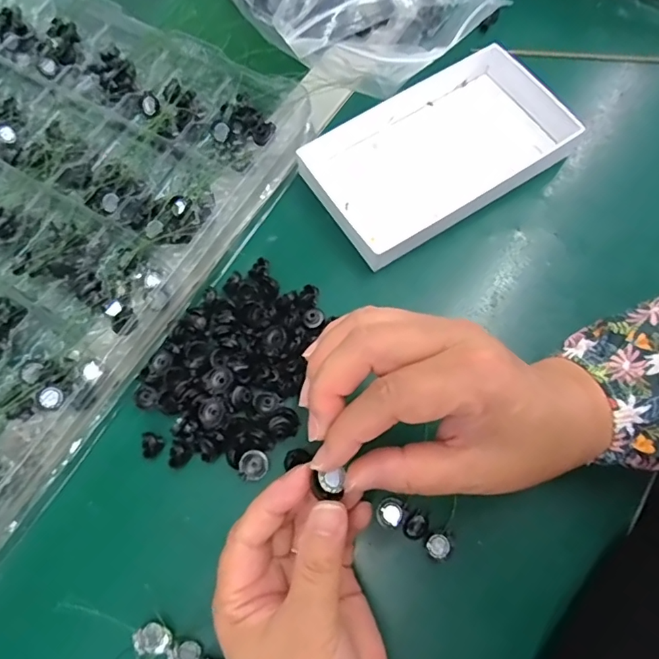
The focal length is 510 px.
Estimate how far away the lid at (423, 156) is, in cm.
36.6
